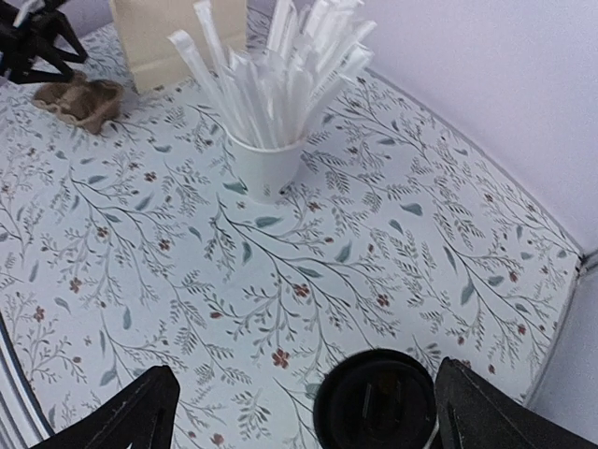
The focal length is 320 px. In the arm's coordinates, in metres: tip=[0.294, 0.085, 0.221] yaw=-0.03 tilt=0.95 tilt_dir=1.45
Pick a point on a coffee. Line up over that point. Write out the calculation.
Coffee: at (377, 408)
Spot straight below the gripper: (279, 384)
Error right in the picture ≈ 0.057 m
Error up in the picture ≈ -0.018 m
Picture right, in the arm's axes = (cos(yaw), sin(yaw)) = (cos(-0.03), sin(-0.03)) = (1.000, -0.030)
Picture up, in the arm's axes = (-sin(yaw), cos(yaw)) = (0.030, 1.000)
Move = error right * picture right + error up * picture up = 0.057 * (1.000, -0.030) + (-0.018) * (0.030, 1.000) = (0.056, -0.020) m
New position = tip + move = (0.294, 0.085) + (0.056, -0.020) = (0.350, 0.065) m
Length of the move = sqrt(0.056^2 + (-0.020)^2) = 0.059 m
Already lined up (within 0.02 m)? 0.059 >= 0.02, so no
